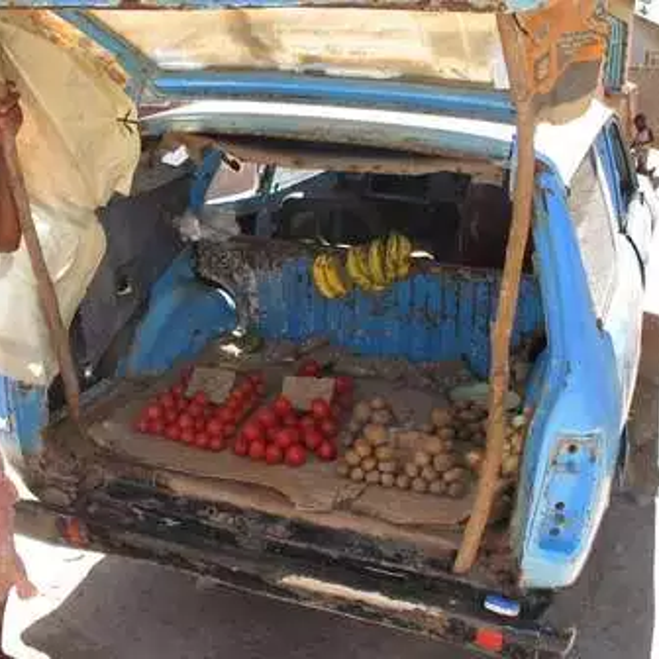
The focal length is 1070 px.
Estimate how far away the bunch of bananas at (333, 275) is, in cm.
450.0
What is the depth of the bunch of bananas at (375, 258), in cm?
441.0
